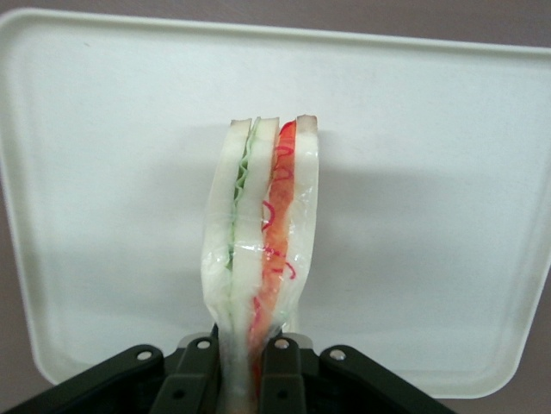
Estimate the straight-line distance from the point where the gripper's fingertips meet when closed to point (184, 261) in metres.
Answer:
0.098

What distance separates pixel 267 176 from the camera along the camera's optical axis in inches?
5.82

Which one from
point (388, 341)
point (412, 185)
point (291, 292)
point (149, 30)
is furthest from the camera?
point (388, 341)

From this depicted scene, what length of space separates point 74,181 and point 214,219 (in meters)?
0.142

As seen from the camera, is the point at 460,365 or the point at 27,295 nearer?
the point at 27,295

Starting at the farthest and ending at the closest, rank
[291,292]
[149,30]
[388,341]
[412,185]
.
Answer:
[388,341]
[412,185]
[149,30]
[291,292]

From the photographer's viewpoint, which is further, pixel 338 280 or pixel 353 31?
pixel 338 280

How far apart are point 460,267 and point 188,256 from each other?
0.204 m

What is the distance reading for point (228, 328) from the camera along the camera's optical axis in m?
0.127

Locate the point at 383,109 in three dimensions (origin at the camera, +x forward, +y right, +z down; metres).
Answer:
(0.218, 0.069, -0.066)

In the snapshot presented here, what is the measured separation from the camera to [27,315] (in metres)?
0.249

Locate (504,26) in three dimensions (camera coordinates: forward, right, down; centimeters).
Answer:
(20.7, 14.1, -11.5)

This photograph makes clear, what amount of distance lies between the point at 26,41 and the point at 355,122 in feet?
0.674

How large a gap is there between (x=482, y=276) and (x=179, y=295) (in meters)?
0.232

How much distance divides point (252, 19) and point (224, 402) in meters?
0.201

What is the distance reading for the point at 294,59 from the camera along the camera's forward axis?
8.16 inches

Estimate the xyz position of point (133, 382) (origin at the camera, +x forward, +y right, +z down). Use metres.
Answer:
(0.100, -0.044, 0.051)

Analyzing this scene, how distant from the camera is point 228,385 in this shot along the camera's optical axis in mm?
116

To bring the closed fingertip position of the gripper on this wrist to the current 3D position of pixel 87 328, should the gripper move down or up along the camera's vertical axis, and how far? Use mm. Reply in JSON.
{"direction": "down", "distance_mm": 37}

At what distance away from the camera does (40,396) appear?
0.297 feet

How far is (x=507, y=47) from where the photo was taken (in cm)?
20.8

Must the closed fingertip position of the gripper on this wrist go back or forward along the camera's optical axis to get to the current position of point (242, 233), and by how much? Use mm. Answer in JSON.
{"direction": "back", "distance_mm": 30}

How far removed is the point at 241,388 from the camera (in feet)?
0.375

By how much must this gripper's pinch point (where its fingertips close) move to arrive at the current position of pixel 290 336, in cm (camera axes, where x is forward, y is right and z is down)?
(-3.5, 1.7, -0.4)

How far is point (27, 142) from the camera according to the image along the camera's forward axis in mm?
214

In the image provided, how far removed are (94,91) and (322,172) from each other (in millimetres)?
155

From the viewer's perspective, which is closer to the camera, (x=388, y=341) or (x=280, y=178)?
(x=280, y=178)
